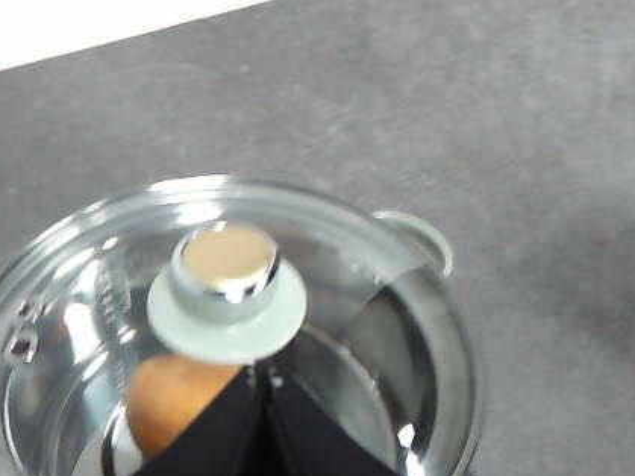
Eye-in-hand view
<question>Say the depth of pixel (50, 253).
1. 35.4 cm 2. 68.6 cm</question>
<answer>1</answer>
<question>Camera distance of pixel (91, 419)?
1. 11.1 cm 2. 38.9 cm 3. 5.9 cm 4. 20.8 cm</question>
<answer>2</answer>
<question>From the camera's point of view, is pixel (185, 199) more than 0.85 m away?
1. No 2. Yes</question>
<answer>1</answer>
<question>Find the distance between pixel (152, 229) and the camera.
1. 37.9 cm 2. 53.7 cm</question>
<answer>1</answer>
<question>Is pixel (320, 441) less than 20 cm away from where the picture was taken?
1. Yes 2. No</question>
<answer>1</answer>
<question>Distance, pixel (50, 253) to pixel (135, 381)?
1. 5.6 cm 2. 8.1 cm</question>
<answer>2</answer>
